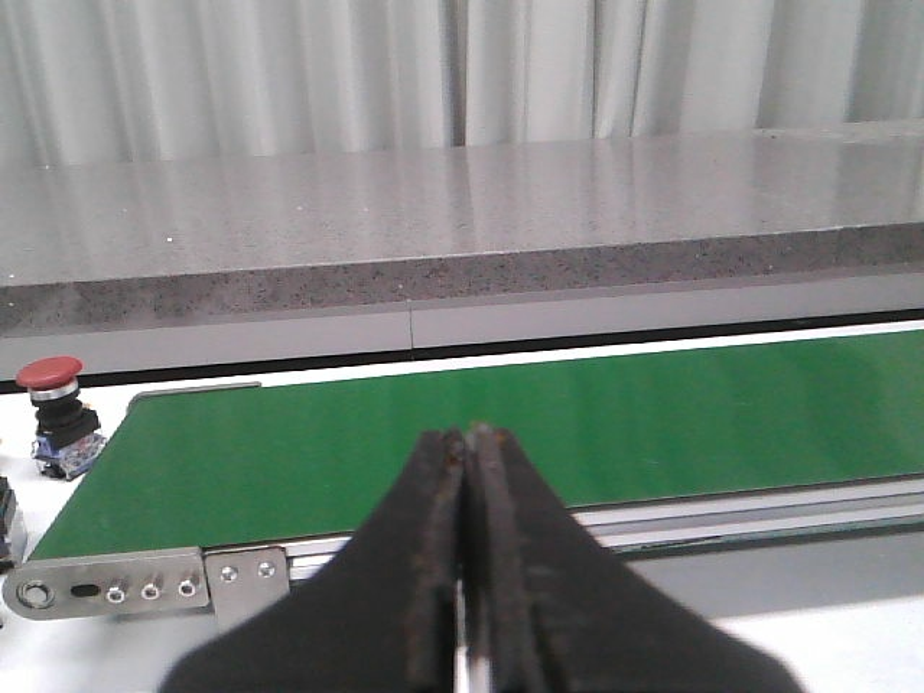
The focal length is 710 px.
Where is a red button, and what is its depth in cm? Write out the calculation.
Location: (46, 374)
Endpoints: (18, 373), (77, 373)
Apparent size = 77 − 18 = 59 px
Physical size ≈ 3.8 cm
Depth = focal length × physical size ÷ apparent size = 710 × 3.8 ÷ 59 = 45.7 cm
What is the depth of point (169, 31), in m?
0.979
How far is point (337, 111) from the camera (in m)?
1.037
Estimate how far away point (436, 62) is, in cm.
101.7
